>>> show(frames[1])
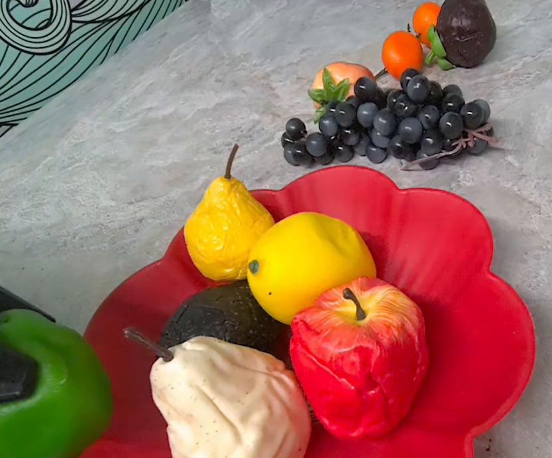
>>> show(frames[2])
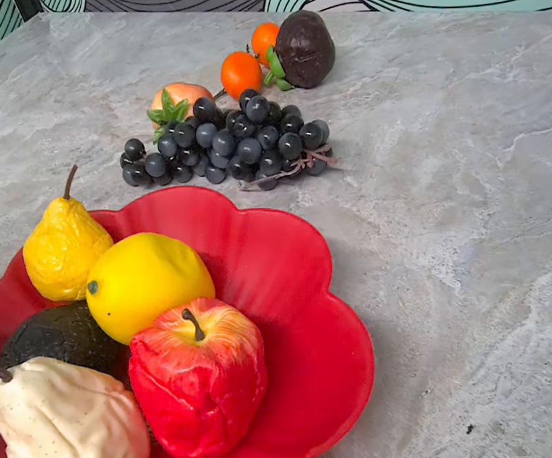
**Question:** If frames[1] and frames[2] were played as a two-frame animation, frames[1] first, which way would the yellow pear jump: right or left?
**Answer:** left

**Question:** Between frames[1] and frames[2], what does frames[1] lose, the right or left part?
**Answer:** right

